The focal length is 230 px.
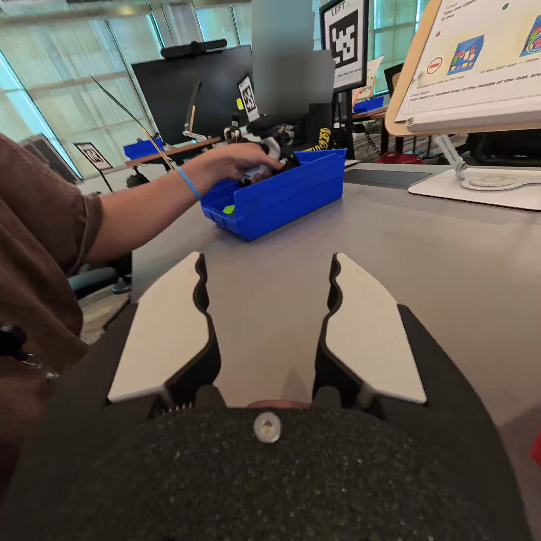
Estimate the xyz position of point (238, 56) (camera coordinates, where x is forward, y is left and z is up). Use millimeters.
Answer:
(3302, 465, 3114)

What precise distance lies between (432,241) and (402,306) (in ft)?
0.97

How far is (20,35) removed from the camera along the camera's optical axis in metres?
3.27

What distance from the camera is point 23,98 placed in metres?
3.51

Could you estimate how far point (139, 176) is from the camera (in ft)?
8.35

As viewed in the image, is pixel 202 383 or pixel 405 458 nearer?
pixel 405 458

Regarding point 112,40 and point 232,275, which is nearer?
point 232,275

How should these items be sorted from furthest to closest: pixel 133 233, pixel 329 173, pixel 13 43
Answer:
1. pixel 13 43
2. pixel 329 173
3. pixel 133 233

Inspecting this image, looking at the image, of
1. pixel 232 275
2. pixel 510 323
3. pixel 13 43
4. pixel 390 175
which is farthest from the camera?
pixel 13 43

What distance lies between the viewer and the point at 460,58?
1.132ft

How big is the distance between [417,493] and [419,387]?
2.6cm

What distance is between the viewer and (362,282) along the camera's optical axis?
100 millimetres

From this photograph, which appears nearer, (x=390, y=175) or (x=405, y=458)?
(x=405, y=458)

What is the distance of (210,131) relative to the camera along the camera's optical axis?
352.2 centimetres

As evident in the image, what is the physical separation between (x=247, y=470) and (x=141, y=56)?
18.639 feet

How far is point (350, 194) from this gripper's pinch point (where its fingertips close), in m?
0.48

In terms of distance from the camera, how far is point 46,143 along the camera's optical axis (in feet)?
4.53

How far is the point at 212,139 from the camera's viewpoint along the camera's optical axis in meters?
1.86

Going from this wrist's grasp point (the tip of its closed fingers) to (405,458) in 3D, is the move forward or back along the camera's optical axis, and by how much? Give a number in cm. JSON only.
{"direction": "back", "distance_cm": 9.8}

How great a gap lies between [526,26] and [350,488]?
52.6 centimetres

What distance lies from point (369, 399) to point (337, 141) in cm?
177.8

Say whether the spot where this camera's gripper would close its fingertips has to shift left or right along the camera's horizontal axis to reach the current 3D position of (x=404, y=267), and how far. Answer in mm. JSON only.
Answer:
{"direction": "right", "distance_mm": 169}

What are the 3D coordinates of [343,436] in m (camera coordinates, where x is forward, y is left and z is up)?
(0.048, -0.015, -0.035)

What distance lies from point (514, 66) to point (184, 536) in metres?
0.52

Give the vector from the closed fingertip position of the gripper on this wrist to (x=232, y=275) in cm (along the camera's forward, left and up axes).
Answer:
(22.0, 6.0, -1.7)

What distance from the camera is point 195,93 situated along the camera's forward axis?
6.693ft

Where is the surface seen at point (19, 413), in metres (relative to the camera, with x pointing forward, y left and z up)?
(0.187, 0.207, -0.118)
